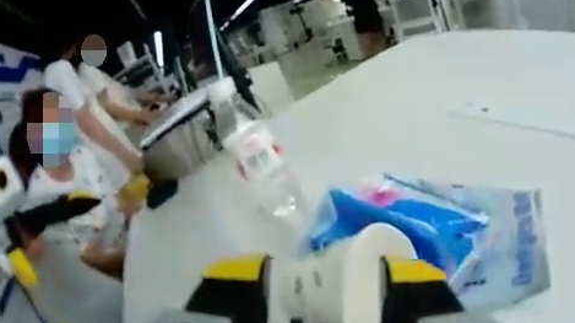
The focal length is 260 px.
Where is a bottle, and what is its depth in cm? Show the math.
Position in the image: (248, 140)
Edges: (237, 165), (275, 141)
Size in pixels = sqrt((275 - 237)**2 + (165 - 141)**2) = 45 px
True size ~ 4.9 cm
Distance = focal length * true size / size in pixels = 260 * 4.9 / 45 = 28.3 cm
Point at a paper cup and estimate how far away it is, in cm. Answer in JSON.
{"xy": [335, 285], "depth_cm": 11.4}
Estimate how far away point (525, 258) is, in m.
0.125
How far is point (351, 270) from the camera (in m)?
0.114
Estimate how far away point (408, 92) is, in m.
0.489
